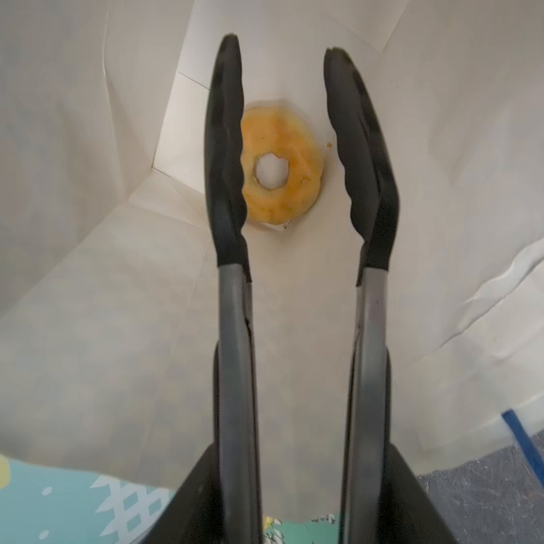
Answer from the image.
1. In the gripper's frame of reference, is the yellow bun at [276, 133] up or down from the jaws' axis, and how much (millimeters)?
up by 67
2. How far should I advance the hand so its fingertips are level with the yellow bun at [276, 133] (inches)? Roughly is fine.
10
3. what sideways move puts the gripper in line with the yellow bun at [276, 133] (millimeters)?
left by 18
